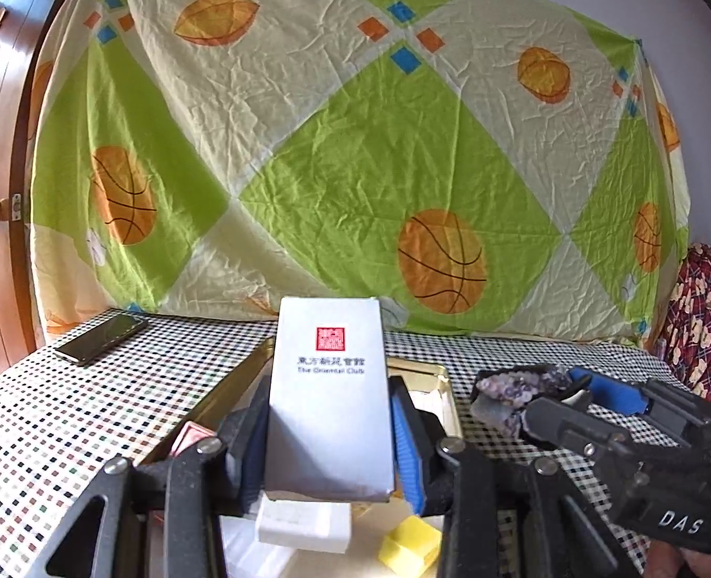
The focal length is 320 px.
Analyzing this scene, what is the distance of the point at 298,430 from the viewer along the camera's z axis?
0.303 ft

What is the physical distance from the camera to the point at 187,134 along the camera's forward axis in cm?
39.0

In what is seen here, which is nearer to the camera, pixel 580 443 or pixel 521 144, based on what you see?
pixel 580 443

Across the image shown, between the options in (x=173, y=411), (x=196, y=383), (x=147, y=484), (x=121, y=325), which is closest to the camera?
(x=147, y=484)

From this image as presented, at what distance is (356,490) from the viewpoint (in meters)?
0.084

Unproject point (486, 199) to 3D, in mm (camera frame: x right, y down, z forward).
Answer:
(202, -138, 450)

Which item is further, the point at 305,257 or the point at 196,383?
the point at 305,257

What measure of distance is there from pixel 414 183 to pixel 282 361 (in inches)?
15.22

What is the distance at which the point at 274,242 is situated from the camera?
457 mm

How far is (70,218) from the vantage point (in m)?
0.389

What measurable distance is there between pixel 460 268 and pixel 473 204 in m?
0.101

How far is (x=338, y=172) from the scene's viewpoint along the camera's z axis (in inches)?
16.60

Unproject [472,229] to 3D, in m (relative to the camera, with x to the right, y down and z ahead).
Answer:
(0.178, -0.091, 0.460)

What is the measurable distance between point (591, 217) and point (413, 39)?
0.442 meters

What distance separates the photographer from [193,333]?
42.8 cm

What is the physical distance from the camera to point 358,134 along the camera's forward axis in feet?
1.331

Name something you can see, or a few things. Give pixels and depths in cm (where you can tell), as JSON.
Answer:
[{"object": "pinkish box", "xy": [189, 438]}, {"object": "yellow block", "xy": [411, 548], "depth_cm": 12.8}, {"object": "upright grey box", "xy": [330, 396], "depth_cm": 10.1}, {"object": "open gold tin", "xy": [424, 370], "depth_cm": 31.6}, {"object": "white plastic box", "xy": [304, 522], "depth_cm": 12.5}, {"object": "phone", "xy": [100, 339], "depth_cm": 34.0}]

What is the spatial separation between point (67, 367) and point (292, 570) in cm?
35.8
